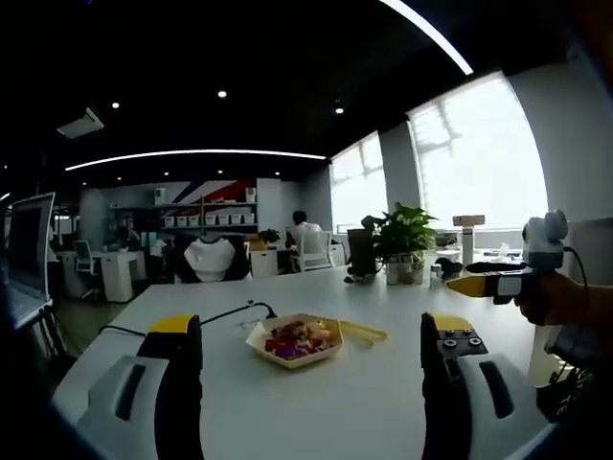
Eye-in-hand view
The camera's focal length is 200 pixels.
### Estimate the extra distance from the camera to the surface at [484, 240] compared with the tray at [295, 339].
1211 millimeters

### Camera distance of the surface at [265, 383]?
253 millimeters

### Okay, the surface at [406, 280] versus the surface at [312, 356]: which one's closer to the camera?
the surface at [312, 356]

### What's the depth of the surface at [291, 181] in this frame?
5547 millimeters

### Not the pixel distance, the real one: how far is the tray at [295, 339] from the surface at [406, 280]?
598 millimeters

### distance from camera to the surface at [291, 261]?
2847 millimeters

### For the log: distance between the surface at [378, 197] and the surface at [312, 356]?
3138 millimeters

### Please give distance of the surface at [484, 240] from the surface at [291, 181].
4869 millimeters

